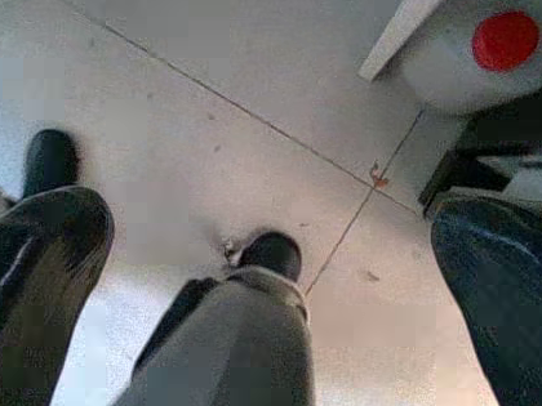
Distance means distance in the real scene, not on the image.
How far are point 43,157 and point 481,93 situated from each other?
19.44 inches

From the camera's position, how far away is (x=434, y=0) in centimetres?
35.3

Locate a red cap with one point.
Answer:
[489, 52]

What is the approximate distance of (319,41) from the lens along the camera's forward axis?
1.918 feet

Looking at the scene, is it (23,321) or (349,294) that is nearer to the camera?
(23,321)

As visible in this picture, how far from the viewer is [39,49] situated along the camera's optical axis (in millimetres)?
611

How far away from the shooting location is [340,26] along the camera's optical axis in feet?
1.901

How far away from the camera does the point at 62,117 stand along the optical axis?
624mm

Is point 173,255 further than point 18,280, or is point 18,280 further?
point 173,255

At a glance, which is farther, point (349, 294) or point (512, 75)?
point (349, 294)

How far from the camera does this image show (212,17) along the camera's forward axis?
58.9 centimetres

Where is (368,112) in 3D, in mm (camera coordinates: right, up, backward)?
(110, 103, -595)

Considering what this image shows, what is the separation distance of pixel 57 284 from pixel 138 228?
577 mm

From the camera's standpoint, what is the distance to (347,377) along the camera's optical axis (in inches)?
25.52

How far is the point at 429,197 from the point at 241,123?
8.92 inches

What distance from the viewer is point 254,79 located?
1.963ft

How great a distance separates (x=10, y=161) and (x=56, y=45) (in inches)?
6.27

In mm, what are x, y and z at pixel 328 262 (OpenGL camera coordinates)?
(66, -69, -630)
